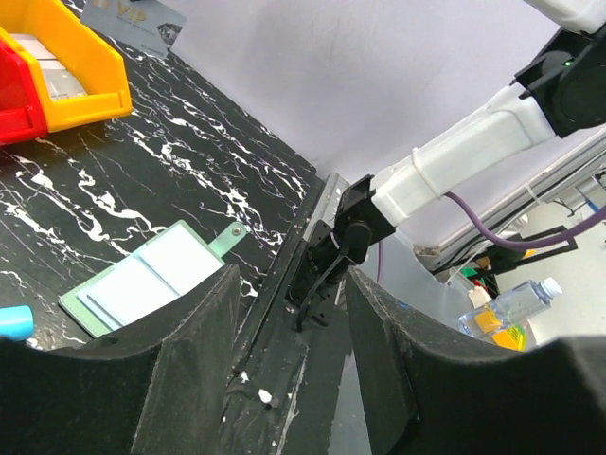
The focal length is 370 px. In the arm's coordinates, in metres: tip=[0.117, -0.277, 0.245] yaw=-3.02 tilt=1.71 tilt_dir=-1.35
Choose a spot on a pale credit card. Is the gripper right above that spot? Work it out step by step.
Pale credit card: at (144, 24)
Where the gripper would land: (110, 447)
Error right in the image ≈ -0.139 m (measured parallel to the ground, though from here the point appears right of the landing spot)
Error up in the image ≈ 0.307 m
Image right, in the arm's axes = (cos(yaw), sin(yaw)) = (cos(-3.02), sin(-3.02)) = (-0.993, -0.121)
Image up, in the arm's axes = (-sin(yaw), cos(yaw)) = (0.121, -0.993)
Move = error right × image right + error up × image up = -0.139 × (-0.993, -0.121) + 0.307 × (0.121, -0.993) = (0.175, -0.288) m
Target = tip + move = (0.117, -0.277) + (0.175, -0.288) = (0.292, -0.565) m
Distance to move = √(0.175² + (-0.288)²) = 0.337 m
Lined up (within 0.02 m)? 0.337 ≥ 0.02, so no
